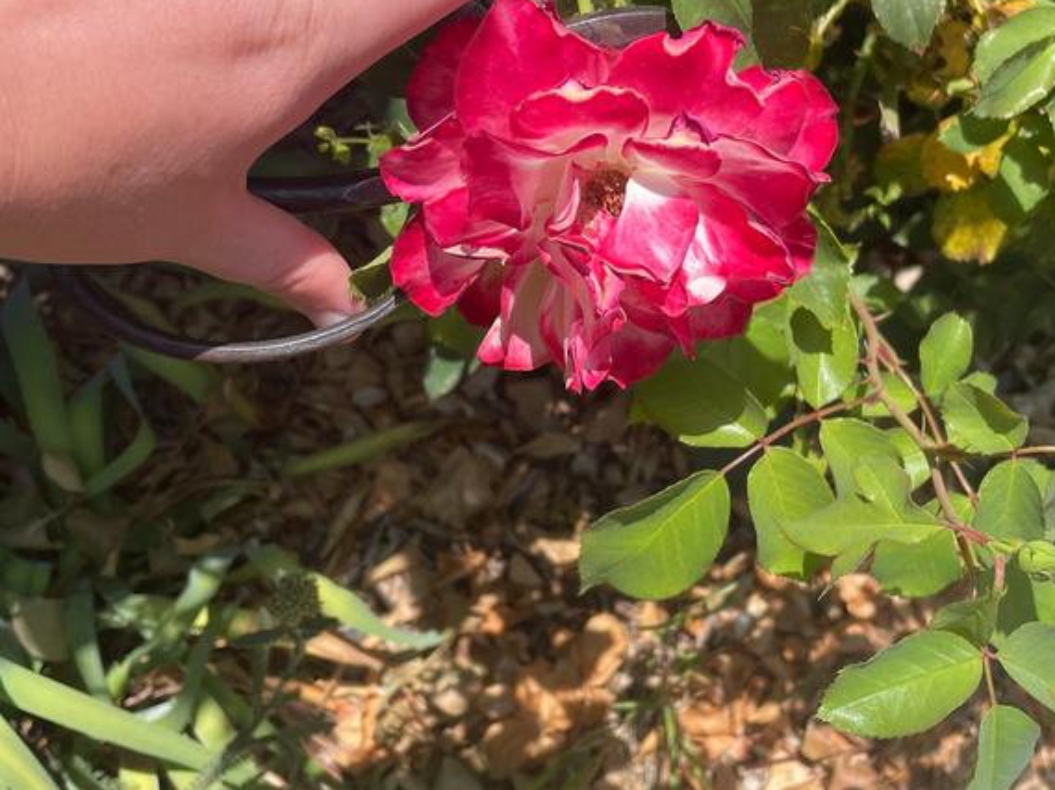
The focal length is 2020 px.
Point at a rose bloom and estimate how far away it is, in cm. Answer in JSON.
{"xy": [601, 190], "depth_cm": 41.6}
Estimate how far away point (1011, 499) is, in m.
0.474
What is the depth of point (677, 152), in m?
0.397
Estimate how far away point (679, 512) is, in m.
0.489
